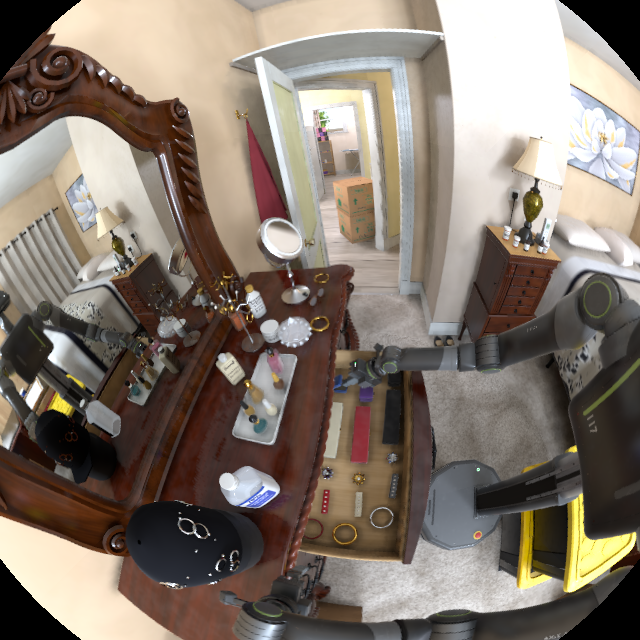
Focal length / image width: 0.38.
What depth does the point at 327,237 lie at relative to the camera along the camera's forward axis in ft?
11.571

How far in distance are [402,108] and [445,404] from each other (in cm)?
213.1

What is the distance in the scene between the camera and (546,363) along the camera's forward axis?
143.5cm

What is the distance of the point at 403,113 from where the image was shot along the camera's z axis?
118.2cm

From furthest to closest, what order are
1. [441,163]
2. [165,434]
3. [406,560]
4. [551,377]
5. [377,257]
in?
[377,257]
[551,377]
[441,163]
[165,434]
[406,560]

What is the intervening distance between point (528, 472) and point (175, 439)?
1.192m

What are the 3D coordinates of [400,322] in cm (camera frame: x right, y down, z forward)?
(72.7, 2.3, 209.1)

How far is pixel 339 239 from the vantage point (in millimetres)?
3418

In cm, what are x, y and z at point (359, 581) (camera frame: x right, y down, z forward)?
(22.1, 146.0, 75.3)

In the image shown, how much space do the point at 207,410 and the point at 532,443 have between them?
1983mm

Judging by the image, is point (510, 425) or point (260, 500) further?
point (510, 425)

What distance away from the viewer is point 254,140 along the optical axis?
1.020m

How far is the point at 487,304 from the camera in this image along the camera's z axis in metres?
1.256

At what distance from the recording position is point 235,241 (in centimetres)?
109.1

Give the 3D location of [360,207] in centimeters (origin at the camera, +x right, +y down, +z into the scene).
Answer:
(53.6, -148.8, 291.5)

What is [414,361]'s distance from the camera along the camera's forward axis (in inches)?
24.46

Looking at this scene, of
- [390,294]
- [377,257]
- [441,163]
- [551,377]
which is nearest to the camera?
[441,163]

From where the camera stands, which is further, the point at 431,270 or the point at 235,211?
the point at 431,270

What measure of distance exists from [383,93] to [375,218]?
1577 millimetres

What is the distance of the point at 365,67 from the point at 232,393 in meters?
2.061

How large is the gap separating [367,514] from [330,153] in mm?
8621

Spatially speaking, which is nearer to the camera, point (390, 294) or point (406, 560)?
point (406, 560)

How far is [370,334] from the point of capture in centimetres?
205.3
